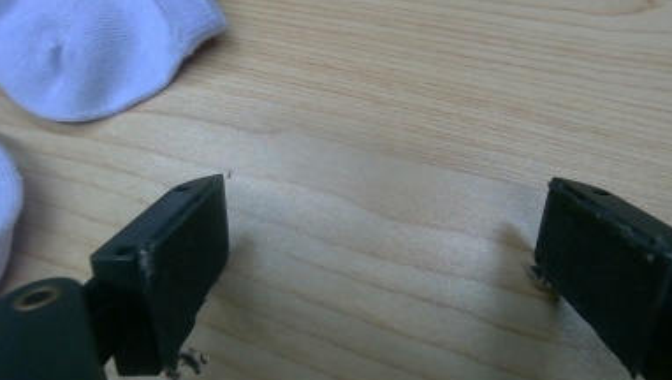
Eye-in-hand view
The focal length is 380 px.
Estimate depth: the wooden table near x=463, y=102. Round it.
12 cm, roughly.
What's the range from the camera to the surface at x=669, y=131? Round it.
That's 12 cm.
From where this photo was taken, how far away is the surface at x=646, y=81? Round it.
Its depth is about 13 cm.
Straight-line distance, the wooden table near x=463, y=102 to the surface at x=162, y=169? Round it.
~10 cm
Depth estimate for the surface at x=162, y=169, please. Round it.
Looks like 11 cm.
